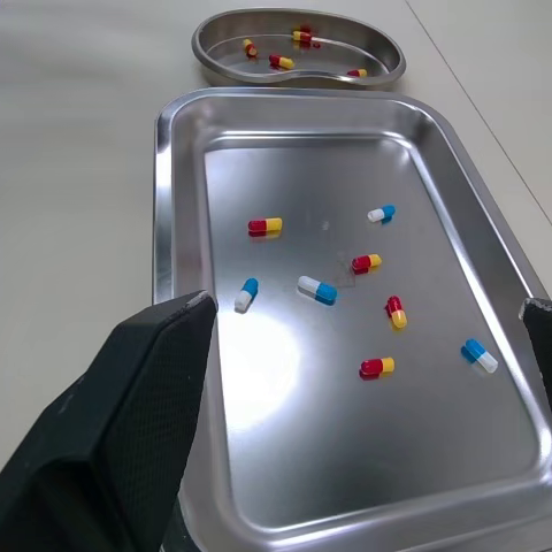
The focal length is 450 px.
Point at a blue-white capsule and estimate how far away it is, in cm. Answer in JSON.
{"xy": [315, 290], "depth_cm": 25.3}
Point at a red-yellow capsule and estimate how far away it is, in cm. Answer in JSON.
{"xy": [365, 263], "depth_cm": 26.9}
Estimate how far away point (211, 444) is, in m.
0.199
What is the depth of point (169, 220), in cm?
23.9
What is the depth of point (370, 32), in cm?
40.9
